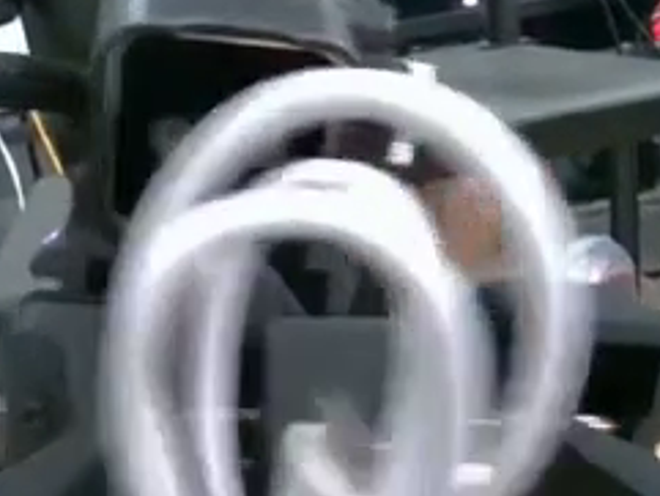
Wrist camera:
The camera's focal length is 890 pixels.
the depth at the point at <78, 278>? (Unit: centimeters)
15.0 cm
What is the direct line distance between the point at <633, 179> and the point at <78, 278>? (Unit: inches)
109.0 in
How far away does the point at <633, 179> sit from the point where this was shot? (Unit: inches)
108.1 in
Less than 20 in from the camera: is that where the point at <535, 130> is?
Nope
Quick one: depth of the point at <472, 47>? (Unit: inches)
55.7 in
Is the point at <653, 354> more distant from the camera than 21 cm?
Nope
